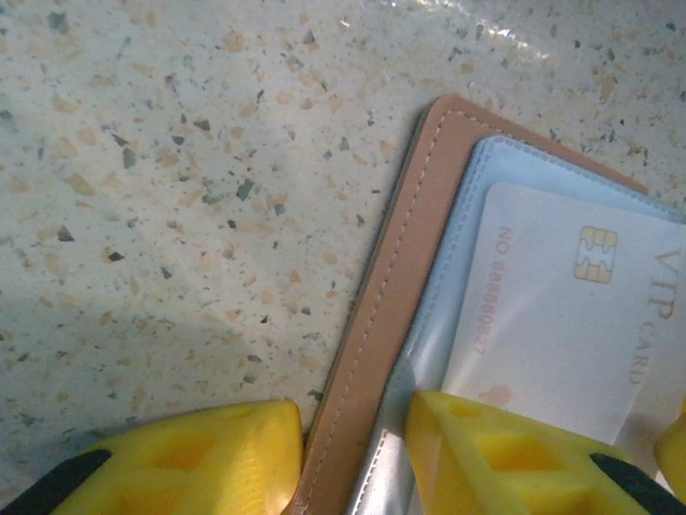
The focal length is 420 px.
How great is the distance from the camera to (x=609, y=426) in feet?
0.312

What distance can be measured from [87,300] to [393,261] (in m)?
0.058

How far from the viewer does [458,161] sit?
3.38 inches

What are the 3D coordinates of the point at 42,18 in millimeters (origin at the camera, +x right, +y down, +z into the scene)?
(-47, -37, 65)

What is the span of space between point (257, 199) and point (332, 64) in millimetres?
29

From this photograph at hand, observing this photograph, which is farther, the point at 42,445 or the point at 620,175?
the point at 620,175

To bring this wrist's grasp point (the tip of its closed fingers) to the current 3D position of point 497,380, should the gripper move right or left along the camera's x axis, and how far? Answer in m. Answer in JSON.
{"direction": "right", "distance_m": 0.032}

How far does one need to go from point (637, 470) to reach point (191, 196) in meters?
0.082

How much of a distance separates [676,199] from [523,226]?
5.7cm

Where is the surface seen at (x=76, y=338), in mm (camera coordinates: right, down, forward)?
(-47, 15, 74)

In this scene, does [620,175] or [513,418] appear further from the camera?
[620,175]

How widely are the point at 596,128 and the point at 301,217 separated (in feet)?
0.242

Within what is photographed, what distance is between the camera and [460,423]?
0.072m

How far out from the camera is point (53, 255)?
70mm

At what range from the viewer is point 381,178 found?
0.279 feet

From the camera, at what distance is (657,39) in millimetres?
99

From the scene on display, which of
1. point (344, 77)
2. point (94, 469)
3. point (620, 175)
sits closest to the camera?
point (94, 469)

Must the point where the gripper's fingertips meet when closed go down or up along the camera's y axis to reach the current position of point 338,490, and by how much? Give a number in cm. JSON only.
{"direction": "down", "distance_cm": 1.7}

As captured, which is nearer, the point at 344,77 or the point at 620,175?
the point at 344,77

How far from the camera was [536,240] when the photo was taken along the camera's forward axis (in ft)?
0.283

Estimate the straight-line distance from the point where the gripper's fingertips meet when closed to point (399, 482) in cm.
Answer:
2.0

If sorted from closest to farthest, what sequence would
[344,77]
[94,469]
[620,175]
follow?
1. [94,469]
2. [344,77]
3. [620,175]

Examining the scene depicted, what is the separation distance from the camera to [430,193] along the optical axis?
3.36 inches

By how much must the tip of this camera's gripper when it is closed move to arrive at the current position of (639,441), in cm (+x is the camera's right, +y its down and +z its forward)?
(6.8, 0.9, 0.3)

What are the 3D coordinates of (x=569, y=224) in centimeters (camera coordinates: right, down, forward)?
(4.8, -0.7, 8.7)

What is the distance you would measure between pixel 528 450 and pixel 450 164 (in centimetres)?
5.4

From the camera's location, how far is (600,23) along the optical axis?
0.308ft
